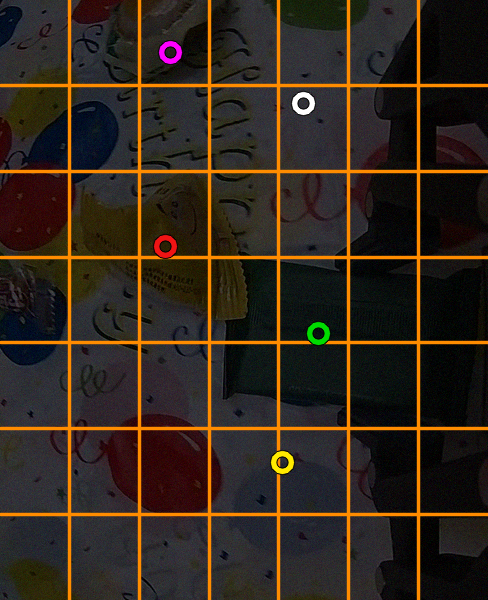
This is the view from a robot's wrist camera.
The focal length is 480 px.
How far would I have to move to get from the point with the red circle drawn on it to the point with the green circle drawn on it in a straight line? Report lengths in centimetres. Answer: 5.6cm
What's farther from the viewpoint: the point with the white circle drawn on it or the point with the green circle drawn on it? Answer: The point with the white circle drawn on it
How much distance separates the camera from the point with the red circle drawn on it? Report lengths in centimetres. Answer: 15.3cm
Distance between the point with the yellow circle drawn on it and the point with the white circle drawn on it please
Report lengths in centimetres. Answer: 13.7cm
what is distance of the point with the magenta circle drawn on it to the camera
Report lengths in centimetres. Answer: 17.1cm
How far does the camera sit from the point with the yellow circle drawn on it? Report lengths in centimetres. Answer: 16.9cm
